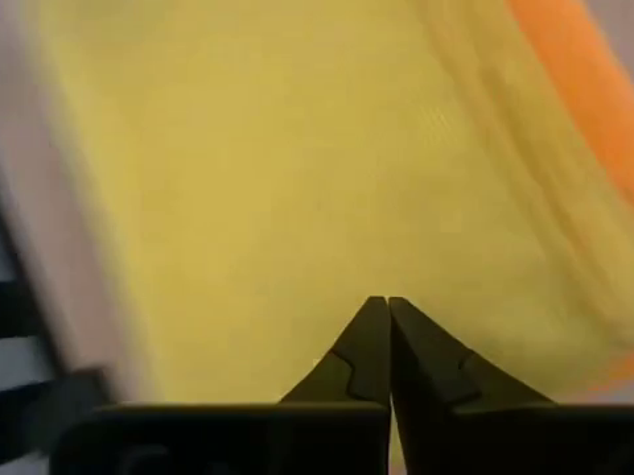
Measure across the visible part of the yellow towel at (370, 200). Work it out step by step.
Actual size ≈ 23.6 cm
Edge pixels: (87, 200), (620, 200)
Size in pixels = 620 − 87 = 533 px
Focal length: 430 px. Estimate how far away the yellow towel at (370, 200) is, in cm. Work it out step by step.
Depth = focal length × actual size ÷ size in pixels = 430 × 23.6 ÷ 533 = 19.0 cm
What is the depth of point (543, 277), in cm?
15.3
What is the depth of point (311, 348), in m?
0.178
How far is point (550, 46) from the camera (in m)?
0.155
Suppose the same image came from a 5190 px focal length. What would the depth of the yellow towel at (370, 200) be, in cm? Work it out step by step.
Depth = focal length × actual size ÷ size in pixels = 5190 × 23.6 ÷ 533 = 229.8 cm
